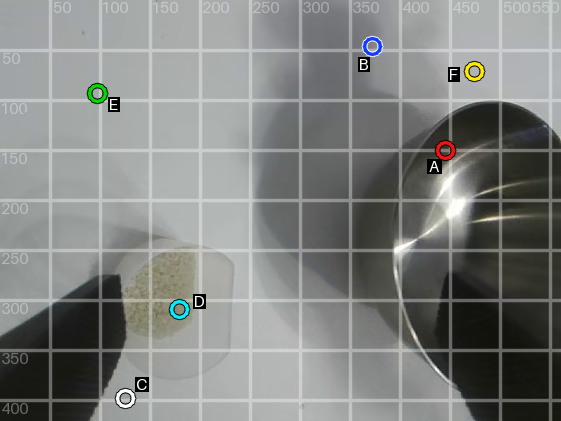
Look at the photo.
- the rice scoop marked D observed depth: 0.31 m.
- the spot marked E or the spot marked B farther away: The spot marked B.
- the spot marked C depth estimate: 0.31 m.
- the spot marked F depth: 0.43 m.
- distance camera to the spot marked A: 0.36 m.
